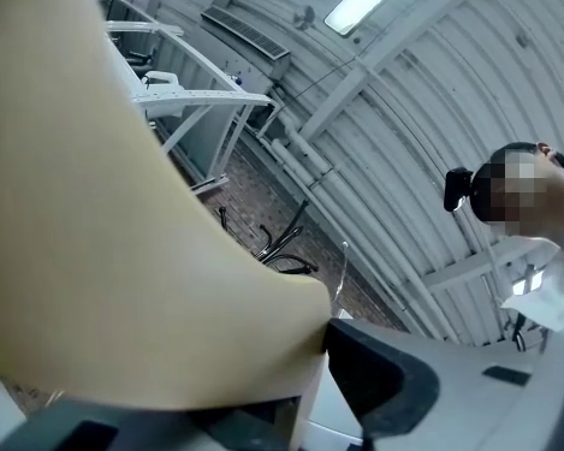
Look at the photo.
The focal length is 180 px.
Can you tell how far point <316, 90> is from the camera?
1.385 m.
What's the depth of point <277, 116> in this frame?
1.360 m.
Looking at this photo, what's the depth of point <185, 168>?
1.143 m.
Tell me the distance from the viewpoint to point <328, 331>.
0.094 m.
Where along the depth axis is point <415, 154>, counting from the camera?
1.172 m.
